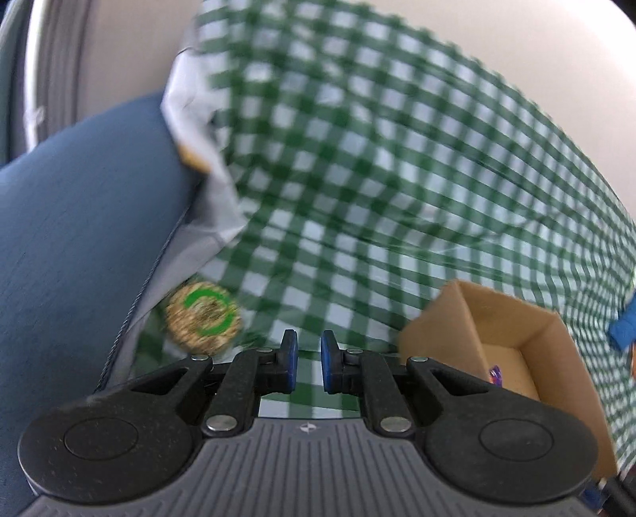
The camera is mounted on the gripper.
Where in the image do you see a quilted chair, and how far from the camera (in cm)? This image doesn't seem to have a quilted chair in it.
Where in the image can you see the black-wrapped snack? There isn't a black-wrapped snack in this view.
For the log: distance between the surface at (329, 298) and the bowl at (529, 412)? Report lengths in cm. I don't see a bowl.
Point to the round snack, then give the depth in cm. (204, 316), 29.2 centimeters
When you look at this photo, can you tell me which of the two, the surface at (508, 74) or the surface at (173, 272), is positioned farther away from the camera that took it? the surface at (508, 74)
